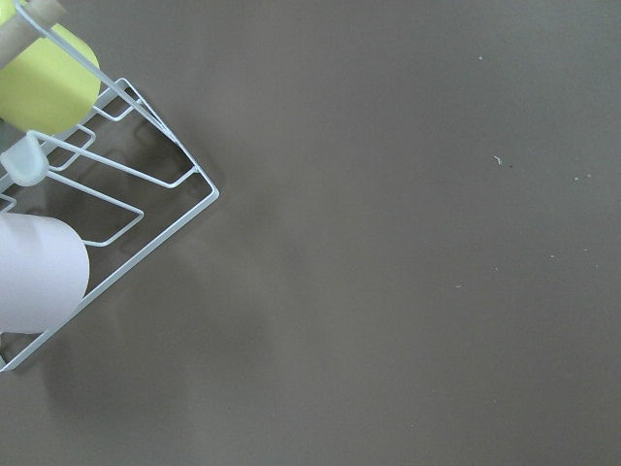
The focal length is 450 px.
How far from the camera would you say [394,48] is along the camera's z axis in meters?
0.377

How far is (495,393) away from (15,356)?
0.381 metres

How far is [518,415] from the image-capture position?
0.328m

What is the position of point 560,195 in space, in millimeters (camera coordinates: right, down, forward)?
(192, -31, 347)

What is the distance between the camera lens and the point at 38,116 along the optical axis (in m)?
0.285

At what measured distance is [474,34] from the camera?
0.372 meters

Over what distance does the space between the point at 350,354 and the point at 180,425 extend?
143mm

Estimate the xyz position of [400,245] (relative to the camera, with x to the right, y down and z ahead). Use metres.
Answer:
(0.070, 0.007, 0.354)

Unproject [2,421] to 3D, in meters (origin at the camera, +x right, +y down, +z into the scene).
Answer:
(-0.251, 0.152, 0.365)

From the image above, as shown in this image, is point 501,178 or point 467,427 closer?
point 467,427

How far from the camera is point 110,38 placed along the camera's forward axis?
0.404 m

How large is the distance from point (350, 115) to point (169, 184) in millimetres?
158

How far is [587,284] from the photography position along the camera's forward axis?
33.6 cm

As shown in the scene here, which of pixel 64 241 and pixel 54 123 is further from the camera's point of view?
pixel 54 123

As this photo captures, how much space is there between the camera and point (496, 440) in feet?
1.073

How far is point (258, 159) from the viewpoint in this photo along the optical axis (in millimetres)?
375

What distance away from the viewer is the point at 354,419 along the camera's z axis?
1.110ft

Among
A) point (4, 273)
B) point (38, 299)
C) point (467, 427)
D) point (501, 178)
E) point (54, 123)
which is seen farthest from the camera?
point (501, 178)

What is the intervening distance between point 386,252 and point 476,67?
0.169 m

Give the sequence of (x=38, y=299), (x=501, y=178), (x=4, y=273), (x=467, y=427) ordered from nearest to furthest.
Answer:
(x=4, y=273) < (x=38, y=299) < (x=467, y=427) < (x=501, y=178)

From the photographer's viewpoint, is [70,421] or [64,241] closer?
[64,241]

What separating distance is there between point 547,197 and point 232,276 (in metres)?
0.254

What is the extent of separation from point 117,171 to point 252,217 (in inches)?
4.90
